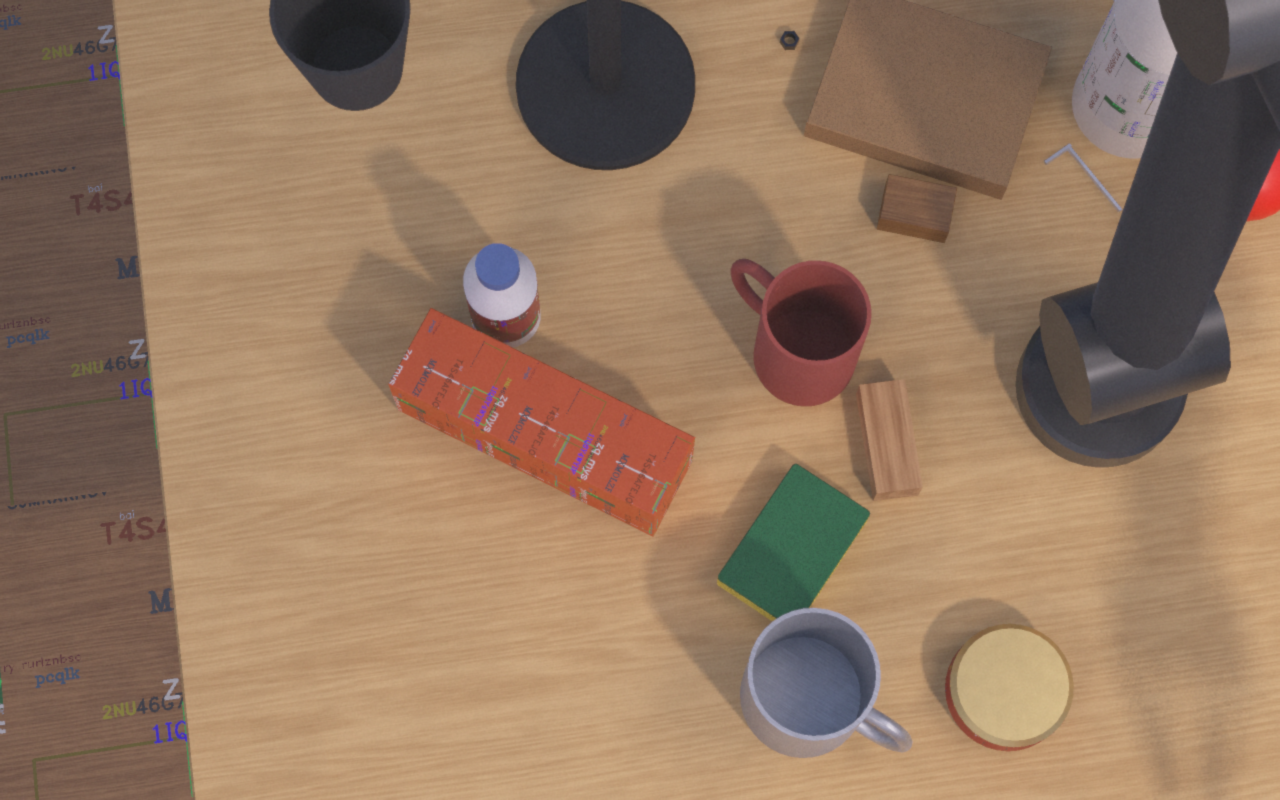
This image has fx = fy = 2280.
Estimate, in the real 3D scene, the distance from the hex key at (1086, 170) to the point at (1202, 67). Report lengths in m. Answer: 0.57 meters.
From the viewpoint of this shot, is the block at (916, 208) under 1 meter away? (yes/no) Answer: No.
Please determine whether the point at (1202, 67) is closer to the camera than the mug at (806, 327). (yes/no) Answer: Yes.
